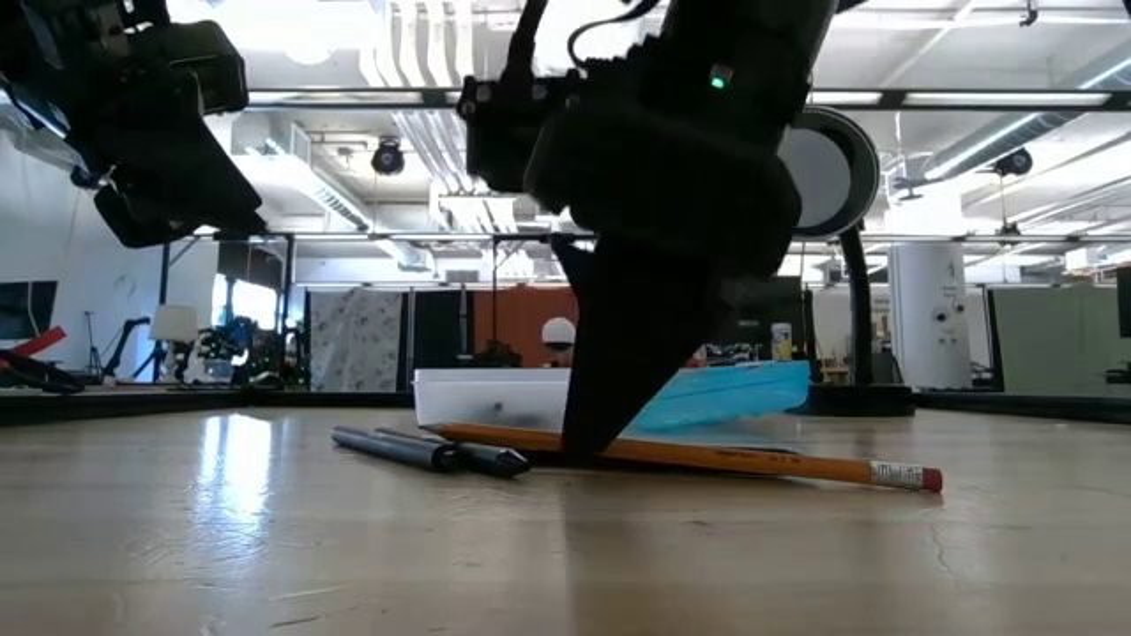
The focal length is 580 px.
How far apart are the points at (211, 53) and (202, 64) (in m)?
0.010
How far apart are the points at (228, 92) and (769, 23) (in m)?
0.354
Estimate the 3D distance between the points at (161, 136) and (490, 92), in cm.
23.4
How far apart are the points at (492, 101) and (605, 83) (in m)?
0.041
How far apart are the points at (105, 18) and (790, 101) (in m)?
0.312
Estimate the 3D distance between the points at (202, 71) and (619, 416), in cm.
35.0
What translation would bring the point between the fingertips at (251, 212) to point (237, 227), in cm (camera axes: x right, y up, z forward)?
-1.1, -0.7, 0.4
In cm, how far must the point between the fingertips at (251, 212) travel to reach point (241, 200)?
1.4
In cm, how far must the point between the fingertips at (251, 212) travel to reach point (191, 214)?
3.7
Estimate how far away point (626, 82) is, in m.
0.191
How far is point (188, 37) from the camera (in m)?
0.349
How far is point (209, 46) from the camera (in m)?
0.352
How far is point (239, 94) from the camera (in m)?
0.388
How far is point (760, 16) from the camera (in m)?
0.182
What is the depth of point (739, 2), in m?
0.183
